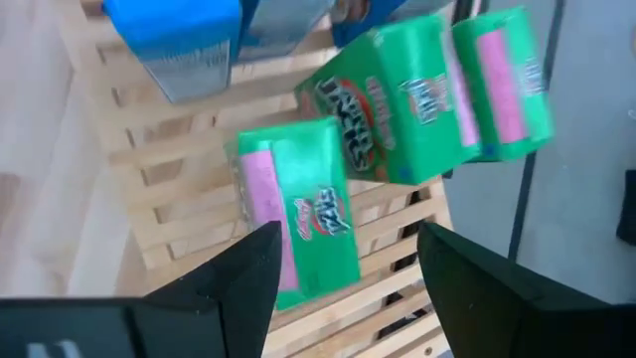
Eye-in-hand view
horizontal and vertical gripper correction for the green boxes seen at x=317, y=237: 1.2 cm to the left, 1.5 cm down
the green boxes seen at x=317, y=237 distance along gripper axis: 2.3 cm
